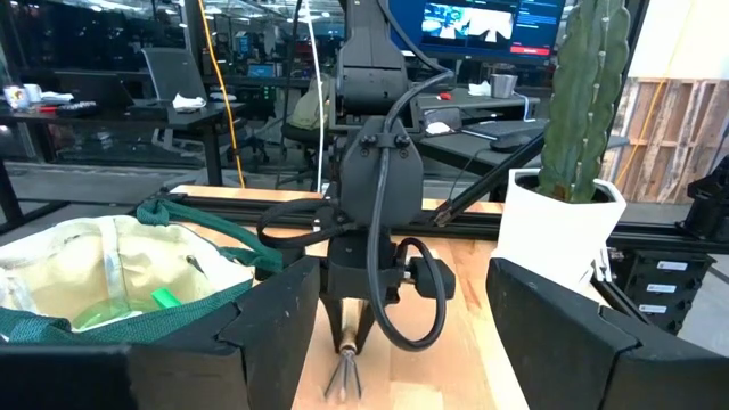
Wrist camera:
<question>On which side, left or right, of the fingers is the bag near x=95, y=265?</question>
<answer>left</answer>
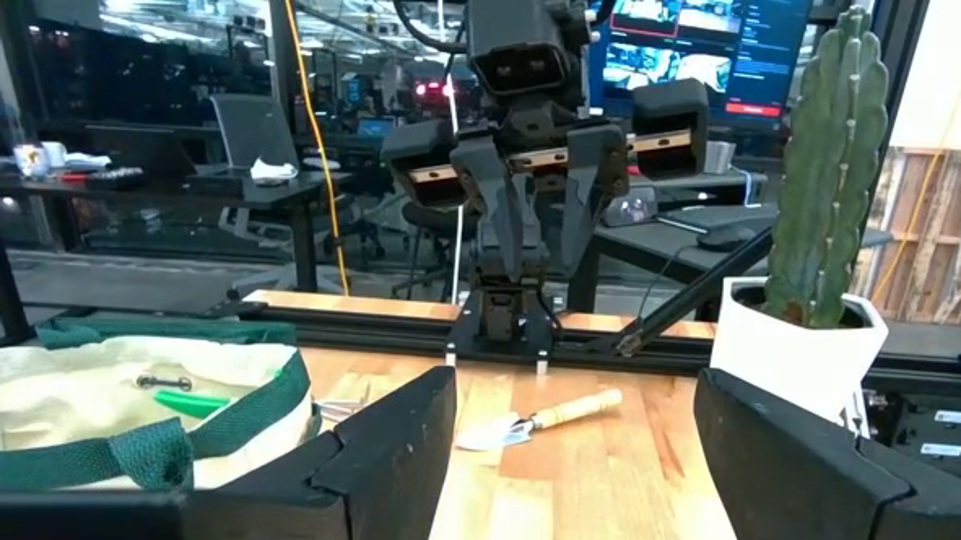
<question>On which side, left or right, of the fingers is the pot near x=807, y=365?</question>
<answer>right</answer>
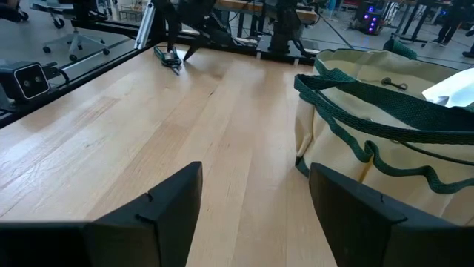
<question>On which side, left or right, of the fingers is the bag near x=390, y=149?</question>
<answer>right</answer>
